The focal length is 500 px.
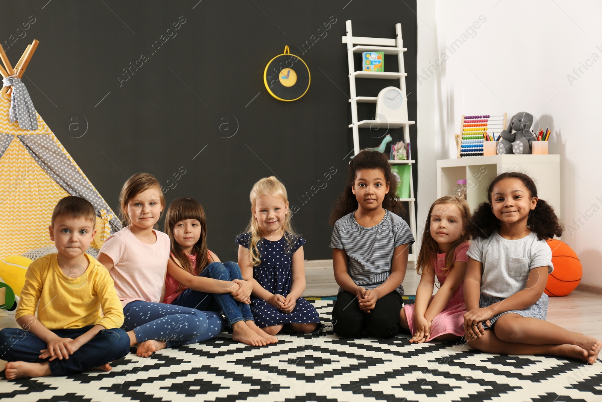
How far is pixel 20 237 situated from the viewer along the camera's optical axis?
8.05ft

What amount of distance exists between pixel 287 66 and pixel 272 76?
12cm

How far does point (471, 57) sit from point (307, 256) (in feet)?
5.64

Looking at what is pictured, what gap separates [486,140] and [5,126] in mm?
2500

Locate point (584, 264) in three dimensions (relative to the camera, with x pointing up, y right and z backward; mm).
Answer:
(-306, 1369, -2398)

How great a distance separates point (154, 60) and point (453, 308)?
2.44 m

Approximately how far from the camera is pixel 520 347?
1349 mm

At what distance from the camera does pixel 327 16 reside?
342 cm

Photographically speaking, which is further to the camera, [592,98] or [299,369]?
[592,98]

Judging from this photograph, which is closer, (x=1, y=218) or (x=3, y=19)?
(x=1, y=218)

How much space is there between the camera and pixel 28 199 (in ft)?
8.15

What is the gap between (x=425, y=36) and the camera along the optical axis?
11.9ft

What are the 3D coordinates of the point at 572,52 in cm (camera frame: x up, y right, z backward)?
(72, 133, -243)

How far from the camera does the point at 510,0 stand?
2.90m

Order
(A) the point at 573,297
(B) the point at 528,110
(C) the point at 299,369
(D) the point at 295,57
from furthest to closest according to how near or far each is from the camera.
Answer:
(D) the point at 295,57 > (B) the point at 528,110 > (A) the point at 573,297 > (C) the point at 299,369

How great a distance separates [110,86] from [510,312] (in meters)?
2.64

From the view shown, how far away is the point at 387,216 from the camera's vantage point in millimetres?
1711

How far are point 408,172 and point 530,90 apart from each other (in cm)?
94

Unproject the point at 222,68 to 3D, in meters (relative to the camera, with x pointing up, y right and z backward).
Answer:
(0.87, -0.52, -3.24)

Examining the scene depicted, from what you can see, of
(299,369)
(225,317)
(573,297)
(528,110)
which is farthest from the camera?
(528,110)

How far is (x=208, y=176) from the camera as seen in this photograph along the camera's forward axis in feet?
10.6

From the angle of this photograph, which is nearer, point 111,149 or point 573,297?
point 573,297

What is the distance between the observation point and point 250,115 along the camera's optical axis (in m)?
3.29
